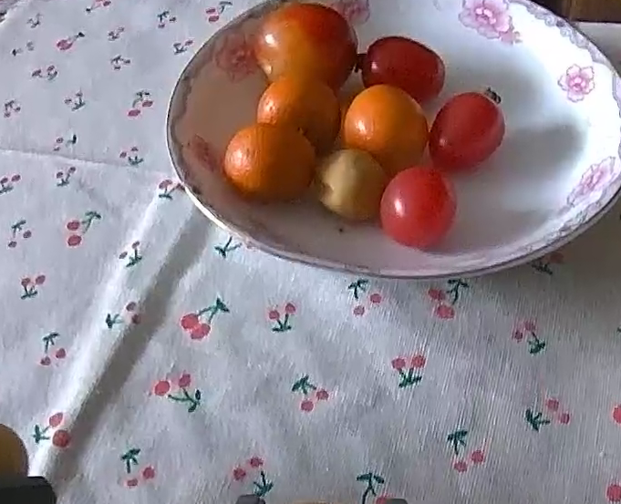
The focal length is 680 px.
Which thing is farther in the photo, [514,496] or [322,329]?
[322,329]

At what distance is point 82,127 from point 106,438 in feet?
0.534

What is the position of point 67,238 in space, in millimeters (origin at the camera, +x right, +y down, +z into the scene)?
(-100, -8, 267)

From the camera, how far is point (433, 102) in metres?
0.282

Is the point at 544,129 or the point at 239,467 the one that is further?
the point at 544,129

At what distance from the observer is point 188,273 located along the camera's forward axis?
0.822 feet

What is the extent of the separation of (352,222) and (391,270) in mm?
47

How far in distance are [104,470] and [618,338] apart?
0.586 ft

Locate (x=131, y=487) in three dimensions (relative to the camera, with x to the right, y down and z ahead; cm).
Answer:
(-5.7, 7.3, 20.0)

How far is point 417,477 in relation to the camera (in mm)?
195

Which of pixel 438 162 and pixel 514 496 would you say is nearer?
pixel 514 496

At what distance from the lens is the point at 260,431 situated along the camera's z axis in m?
0.209

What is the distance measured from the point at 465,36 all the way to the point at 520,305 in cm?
14.0

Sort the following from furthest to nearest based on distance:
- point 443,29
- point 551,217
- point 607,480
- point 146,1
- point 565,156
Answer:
point 146,1, point 443,29, point 565,156, point 551,217, point 607,480

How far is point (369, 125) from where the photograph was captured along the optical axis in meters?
0.244

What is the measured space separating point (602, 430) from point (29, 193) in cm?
25.0

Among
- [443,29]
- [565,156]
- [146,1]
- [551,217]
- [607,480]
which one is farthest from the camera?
[146,1]

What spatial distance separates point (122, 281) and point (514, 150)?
6.31 inches

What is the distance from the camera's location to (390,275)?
199mm

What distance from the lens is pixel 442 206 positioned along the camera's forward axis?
0.221 m

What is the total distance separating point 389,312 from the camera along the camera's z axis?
22.9 cm

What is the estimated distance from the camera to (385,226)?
23.0cm

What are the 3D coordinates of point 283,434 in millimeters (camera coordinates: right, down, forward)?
(-9, 57, 208)
